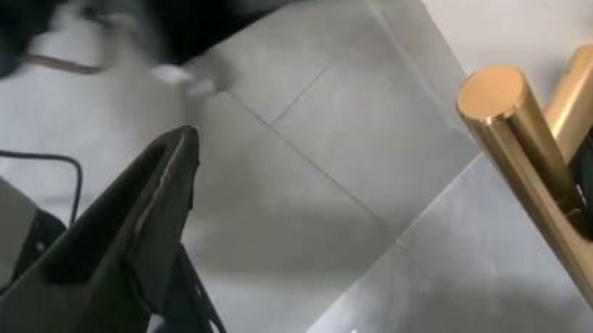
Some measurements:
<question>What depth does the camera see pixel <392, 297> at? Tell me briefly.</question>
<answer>It's roughly 33.7 inches from the lens.</answer>
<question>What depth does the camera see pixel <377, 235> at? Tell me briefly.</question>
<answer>Looks like 34.0 inches.</answer>
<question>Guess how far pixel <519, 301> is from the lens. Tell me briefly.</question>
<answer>Looks like 27.8 inches.</answer>
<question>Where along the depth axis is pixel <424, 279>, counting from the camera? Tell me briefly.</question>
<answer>The depth is 32.6 inches.</answer>
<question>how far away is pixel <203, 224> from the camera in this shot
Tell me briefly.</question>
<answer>That's 28.1 inches.</answer>
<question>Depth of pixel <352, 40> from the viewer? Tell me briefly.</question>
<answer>Maybe 25.5 inches.</answer>
